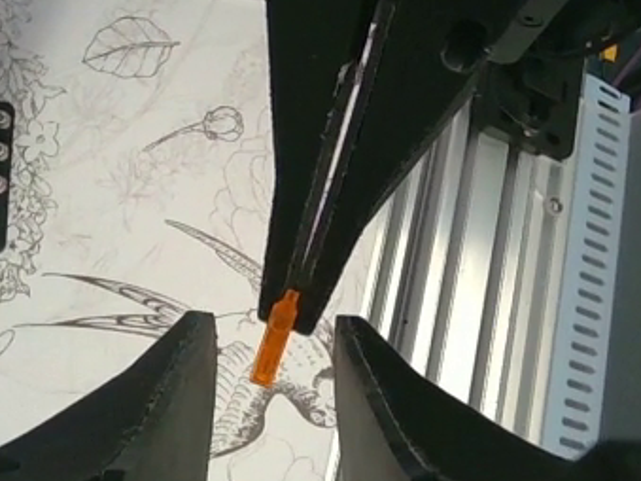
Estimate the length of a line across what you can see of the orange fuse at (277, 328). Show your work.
True span ≈ 2.1 cm
Opposite edges: (259, 385), (291, 290)
Apparent span = √((291 - 259)² + (385 - 290)²) = 100 px
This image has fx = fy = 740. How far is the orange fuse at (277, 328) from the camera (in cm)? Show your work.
Depth = focal length · true span / apparent span = 740 · 2.1 / 100 = 15.5 cm
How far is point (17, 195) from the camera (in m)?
0.34
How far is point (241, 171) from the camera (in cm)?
38.0
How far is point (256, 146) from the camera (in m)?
0.39
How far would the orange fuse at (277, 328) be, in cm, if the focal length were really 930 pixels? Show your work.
Depth = focal length · true span / apparent span = 930 · 2.1 / 100 = 19.5 cm
